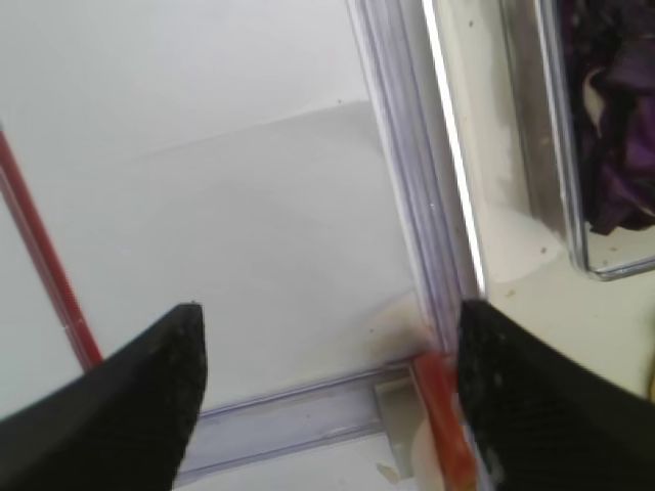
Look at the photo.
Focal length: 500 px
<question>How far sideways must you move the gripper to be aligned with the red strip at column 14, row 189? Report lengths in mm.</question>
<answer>left by 134 millimetres</answer>
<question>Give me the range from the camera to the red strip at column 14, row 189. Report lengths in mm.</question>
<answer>216 millimetres</answer>
